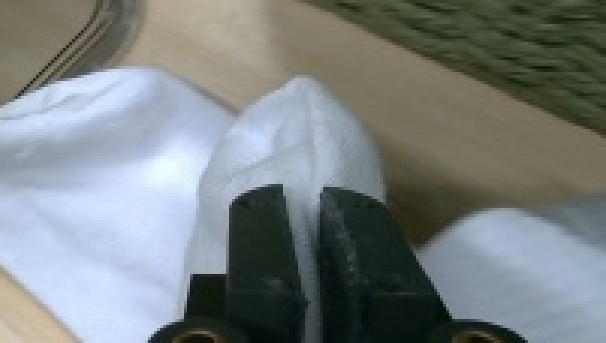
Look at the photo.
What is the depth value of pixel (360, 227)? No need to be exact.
Approximately 9 centimeters
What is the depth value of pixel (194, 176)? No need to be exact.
Approximately 19 centimeters
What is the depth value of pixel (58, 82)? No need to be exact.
Approximately 20 centimeters
